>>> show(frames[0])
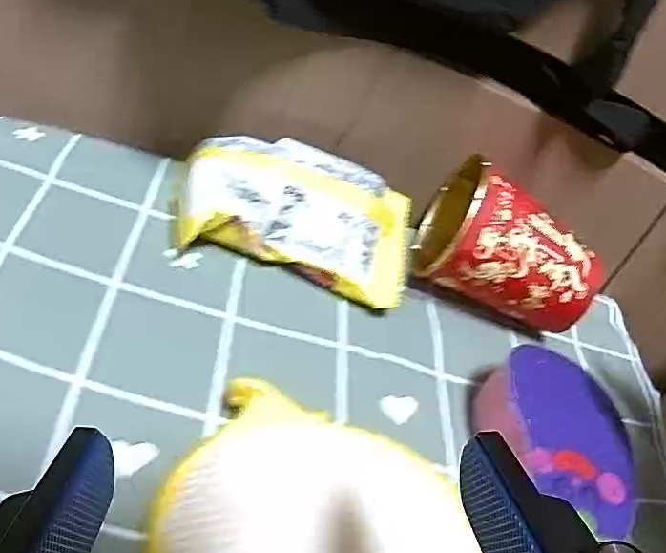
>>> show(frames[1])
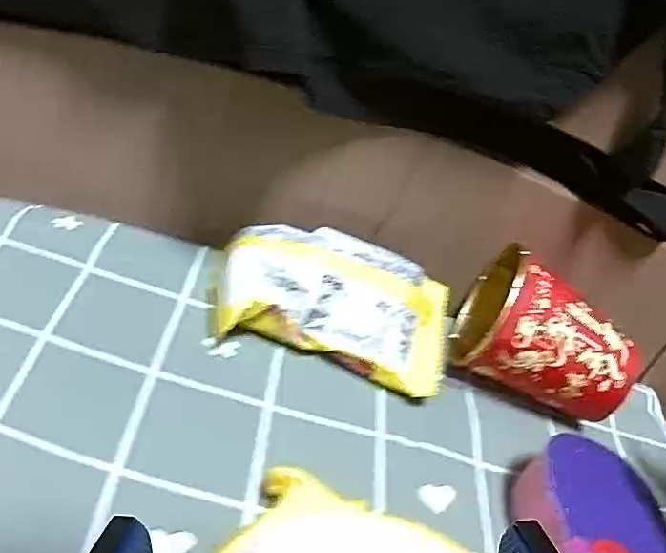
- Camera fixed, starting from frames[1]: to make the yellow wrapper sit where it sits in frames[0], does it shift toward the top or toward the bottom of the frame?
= toward the top
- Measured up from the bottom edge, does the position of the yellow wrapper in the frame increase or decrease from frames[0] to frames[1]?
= decrease
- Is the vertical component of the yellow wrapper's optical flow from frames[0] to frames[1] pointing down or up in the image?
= down
